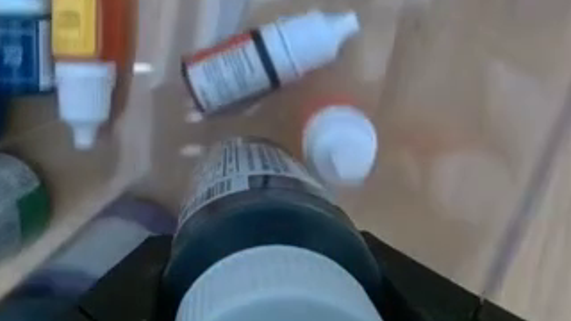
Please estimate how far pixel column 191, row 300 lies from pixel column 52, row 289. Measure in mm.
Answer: about 59 mm
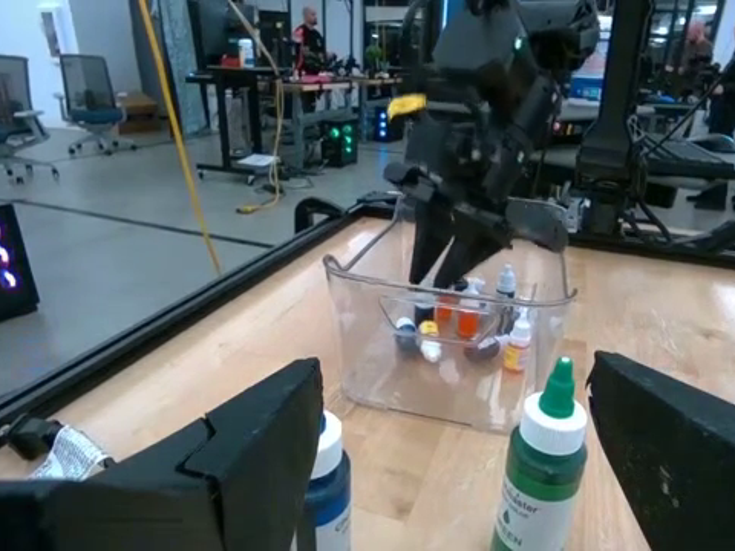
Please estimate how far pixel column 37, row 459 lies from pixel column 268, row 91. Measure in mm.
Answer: about 3641 mm
